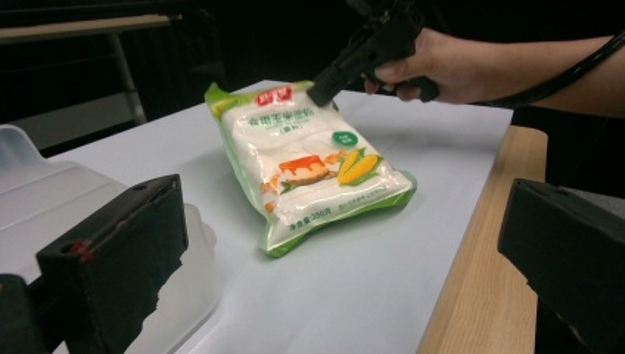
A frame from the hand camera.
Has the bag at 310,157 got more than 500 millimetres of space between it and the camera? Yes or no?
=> No.
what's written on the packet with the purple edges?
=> the packet's edges are actually green, not purple, and it has chinese writing on it.
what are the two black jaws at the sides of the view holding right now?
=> nothing, they're open and empty
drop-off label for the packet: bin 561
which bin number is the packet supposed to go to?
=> it's supposed to go to bin 561.
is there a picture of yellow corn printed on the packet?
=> yes, there's yellow corn printed on the front.
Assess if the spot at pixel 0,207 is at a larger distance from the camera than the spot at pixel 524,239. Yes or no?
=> Yes.
